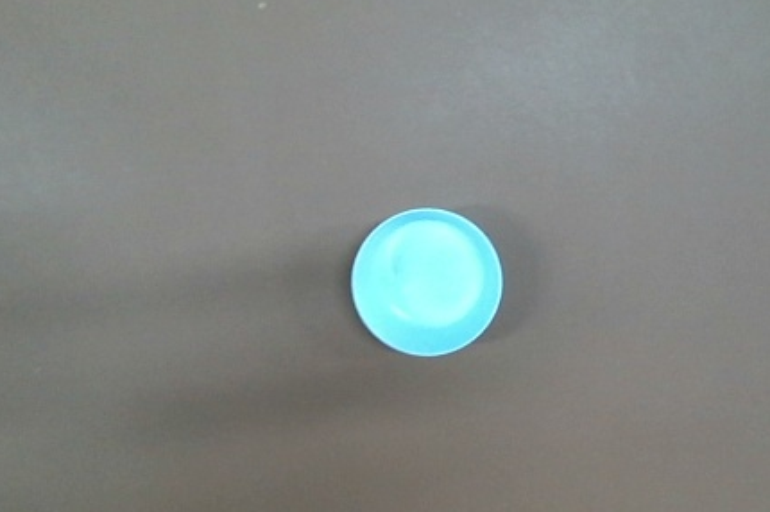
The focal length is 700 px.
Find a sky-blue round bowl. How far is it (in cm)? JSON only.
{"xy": [428, 280], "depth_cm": 58.1}
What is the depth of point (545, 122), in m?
0.560
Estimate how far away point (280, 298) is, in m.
0.598
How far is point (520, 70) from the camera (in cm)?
54.9
